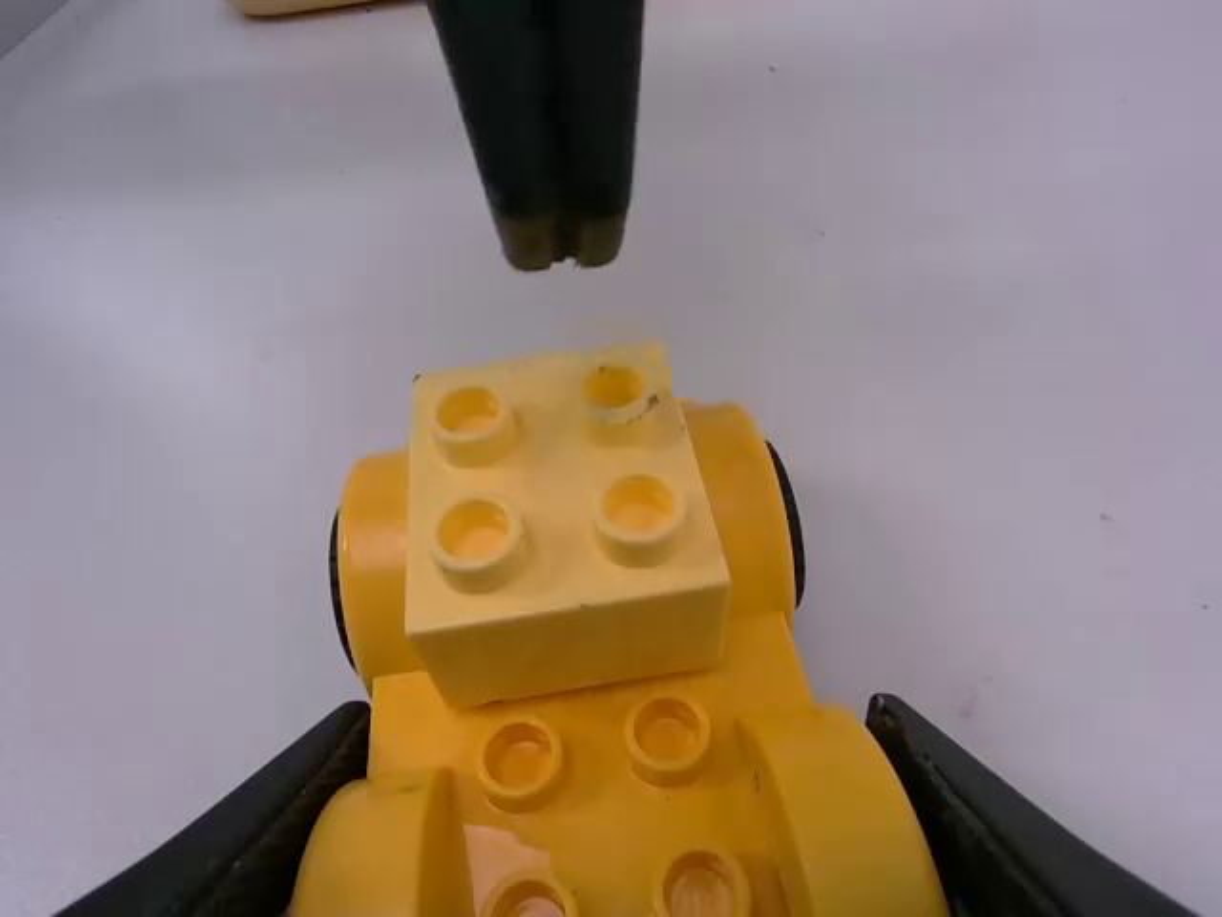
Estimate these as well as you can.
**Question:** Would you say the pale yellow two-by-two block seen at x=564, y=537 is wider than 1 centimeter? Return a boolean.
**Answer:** true

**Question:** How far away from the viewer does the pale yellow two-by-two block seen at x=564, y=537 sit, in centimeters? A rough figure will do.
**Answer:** Maybe 8 centimeters.

